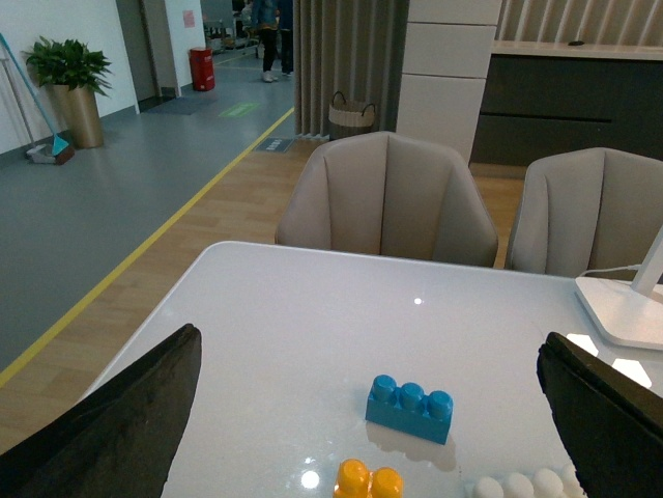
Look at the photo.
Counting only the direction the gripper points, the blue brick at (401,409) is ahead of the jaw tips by 0.230 m.
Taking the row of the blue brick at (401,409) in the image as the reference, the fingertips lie above it.
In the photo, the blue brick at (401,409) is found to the right of the gripper.
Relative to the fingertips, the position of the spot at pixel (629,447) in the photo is lower.
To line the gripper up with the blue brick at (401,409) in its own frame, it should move 0.069 m to the right and 0.303 m down.
